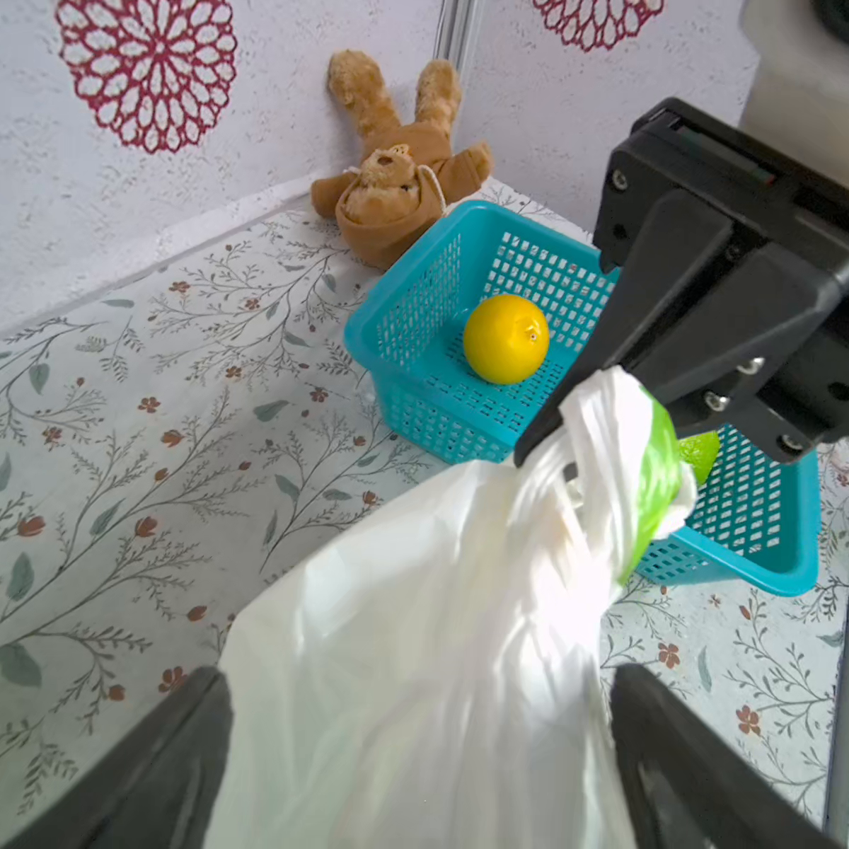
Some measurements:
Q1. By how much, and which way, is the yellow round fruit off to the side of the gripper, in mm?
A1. Right: 68 mm

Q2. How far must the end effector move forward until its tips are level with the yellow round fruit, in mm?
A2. Around 362 mm

